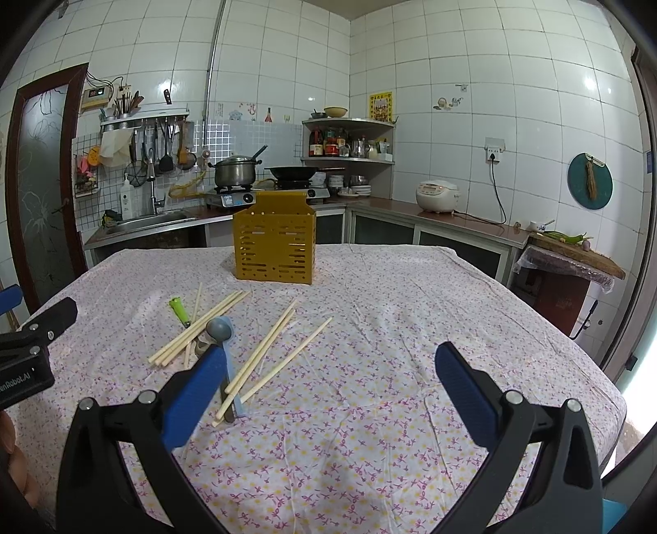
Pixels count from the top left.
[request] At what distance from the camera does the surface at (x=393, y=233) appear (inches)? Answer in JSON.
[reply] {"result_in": 57.0}
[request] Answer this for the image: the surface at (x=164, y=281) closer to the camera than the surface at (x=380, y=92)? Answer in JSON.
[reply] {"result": true}
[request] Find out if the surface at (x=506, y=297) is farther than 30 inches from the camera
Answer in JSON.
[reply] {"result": false}
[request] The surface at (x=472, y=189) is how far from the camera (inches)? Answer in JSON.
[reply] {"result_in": 58.6}
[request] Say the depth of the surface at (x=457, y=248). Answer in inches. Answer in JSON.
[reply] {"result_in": 45.3}
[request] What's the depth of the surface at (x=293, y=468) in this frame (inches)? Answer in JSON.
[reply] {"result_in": 6.1}
